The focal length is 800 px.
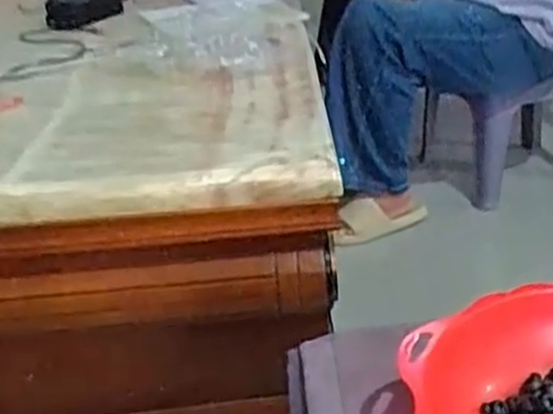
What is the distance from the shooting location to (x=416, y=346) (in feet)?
1.713

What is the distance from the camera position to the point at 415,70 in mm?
1756

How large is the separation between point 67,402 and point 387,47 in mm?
968

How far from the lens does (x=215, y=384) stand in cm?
128.4

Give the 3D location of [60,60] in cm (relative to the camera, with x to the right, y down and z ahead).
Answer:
(-40.4, -27.9, 166.7)

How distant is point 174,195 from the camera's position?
1100mm

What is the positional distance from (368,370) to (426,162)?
6.277ft

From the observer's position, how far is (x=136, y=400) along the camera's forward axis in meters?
1.295

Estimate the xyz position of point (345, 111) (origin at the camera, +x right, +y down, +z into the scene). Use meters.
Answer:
(0.163, -0.219, 1.867)

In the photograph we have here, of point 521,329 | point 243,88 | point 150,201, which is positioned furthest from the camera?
point 243,88

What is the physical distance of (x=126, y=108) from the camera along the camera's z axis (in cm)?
139.5

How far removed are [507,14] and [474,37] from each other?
125mm

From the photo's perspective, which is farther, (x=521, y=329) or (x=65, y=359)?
(x=65, y=359)

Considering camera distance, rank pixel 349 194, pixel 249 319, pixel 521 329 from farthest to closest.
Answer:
pixel 349 194 > pixel 249 319 > pixel 521 329

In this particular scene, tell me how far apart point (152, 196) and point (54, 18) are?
111.5cm

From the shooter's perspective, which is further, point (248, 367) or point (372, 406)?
point (248, 367)

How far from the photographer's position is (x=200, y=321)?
3.979 ft

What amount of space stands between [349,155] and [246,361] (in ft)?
2.534

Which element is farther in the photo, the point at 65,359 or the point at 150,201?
the point at 65,359

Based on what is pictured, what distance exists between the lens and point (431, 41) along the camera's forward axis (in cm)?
172.6

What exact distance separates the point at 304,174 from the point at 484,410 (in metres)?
0.600

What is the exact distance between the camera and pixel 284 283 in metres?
1.166

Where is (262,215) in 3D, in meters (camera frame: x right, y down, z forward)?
(-0.016, 0.012, 1.120)
